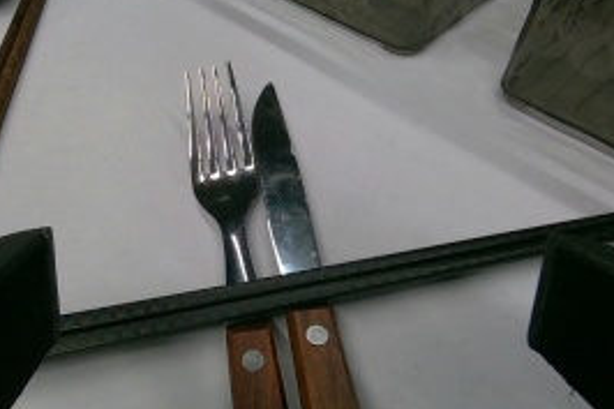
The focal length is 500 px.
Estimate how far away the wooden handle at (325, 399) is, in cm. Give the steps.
Actual span ≈ 1.3 cm
Edges: (302, 405), (353, 392)
Span in pixels = sqrt((353 - 302)^2 + (405 - 392)^2) = 53 px
Depth = focal length * actual span / span in pixels = 500 * 1.3 / 53 = 12.3 cm
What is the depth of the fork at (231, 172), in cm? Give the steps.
Actual span ≈ 2.3 cm
Edges: (193, 181), (254, 168)
Span in pixels = sqrt((254 - 193)^2 + (181 - 168)^2) = 62 px
Depth = focal length * actual span / span in pixels = 500 * 2.3 / 62 = 18.5 cm
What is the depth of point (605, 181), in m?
0.167
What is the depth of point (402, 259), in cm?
14.9
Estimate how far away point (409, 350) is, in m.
0.138
